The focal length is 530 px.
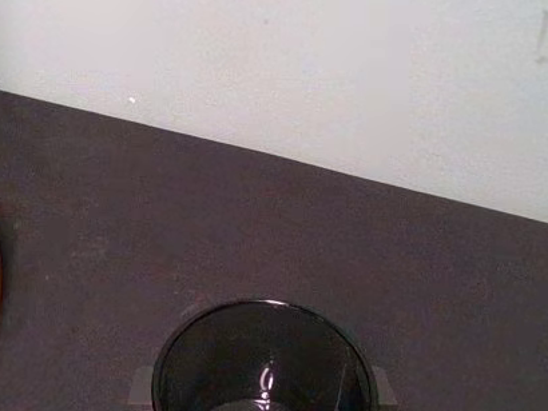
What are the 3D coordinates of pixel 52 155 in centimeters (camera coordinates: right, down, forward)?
(-15.3, -3.5, 35.7)

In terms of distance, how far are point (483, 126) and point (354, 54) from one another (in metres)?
0.089

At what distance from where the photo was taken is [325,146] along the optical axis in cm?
36.6

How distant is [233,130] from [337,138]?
0.248 feet

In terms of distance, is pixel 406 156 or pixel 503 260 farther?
pixel 406 156

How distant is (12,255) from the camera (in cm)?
27.2

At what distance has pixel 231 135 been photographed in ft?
1.261

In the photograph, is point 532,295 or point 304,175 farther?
point 304,175

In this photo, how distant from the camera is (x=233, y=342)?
0.603 ft

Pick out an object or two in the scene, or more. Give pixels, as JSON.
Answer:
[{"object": "glass", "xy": [262, 395]}]

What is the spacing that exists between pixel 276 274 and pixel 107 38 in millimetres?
220

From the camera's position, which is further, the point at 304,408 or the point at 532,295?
the point at 532,295

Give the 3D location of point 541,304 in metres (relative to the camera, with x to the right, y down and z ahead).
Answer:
(0.140, 0.052, 0.281)

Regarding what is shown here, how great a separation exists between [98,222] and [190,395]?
0.504ft

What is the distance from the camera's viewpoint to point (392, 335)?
0.831ft

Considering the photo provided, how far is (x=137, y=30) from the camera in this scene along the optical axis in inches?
14.35

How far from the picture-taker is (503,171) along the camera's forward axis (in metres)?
0.337

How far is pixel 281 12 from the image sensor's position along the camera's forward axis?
0.329m
